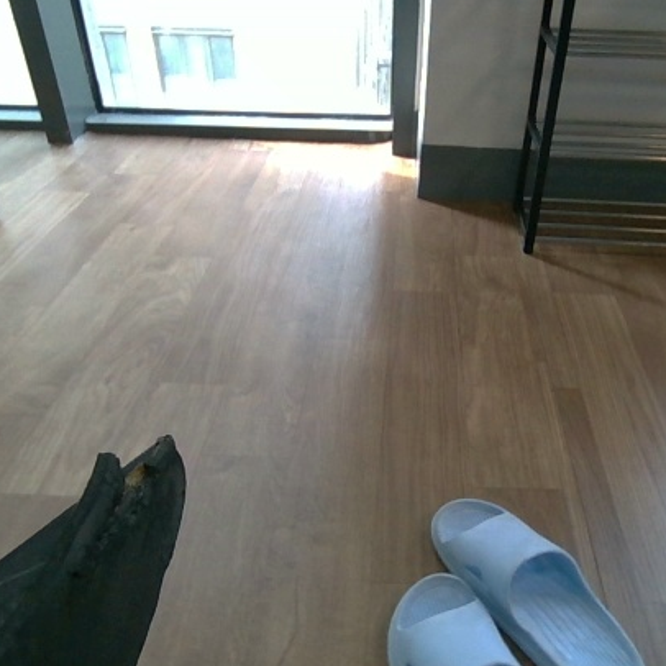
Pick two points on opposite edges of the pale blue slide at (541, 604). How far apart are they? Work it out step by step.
Real size ~ 9.0 cm
Edges: (509, 634), (578, 571)
Size in the image = sqrt((578 - 509)**2 + (634 - 571)**2) = 93 px
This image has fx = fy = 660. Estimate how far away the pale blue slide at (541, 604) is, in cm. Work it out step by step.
Depth = focal length * real size / size in the image = 660 * 9.0 / 93 = 63.9 cm
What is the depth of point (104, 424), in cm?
83.9
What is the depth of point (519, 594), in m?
0.621
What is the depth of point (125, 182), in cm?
149.0
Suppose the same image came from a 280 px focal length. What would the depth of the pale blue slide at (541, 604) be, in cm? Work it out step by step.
Depth = focal length * real size / size in the image = 280 * 9.0 / 93 = 27.1 cm
